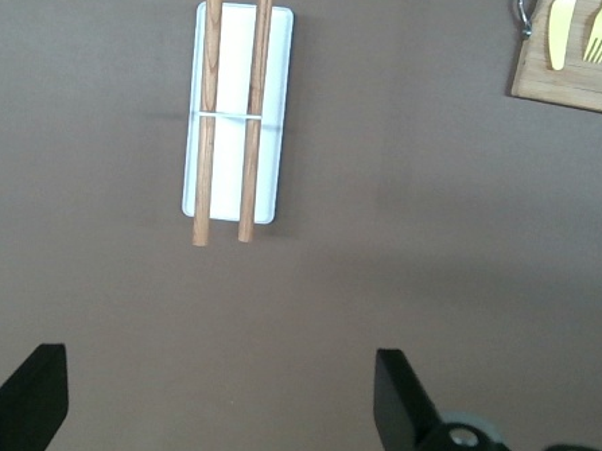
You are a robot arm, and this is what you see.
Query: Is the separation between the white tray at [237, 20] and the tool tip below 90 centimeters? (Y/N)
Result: Y
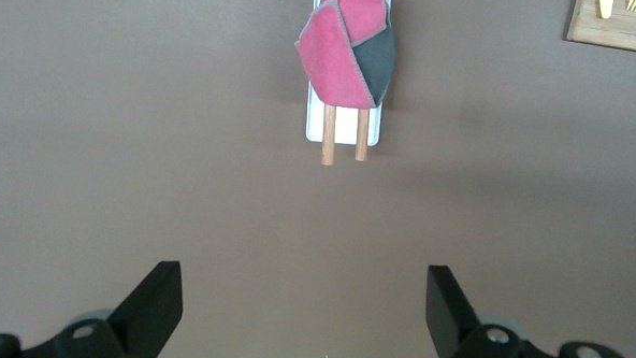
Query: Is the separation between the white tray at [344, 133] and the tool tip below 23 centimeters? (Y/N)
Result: N
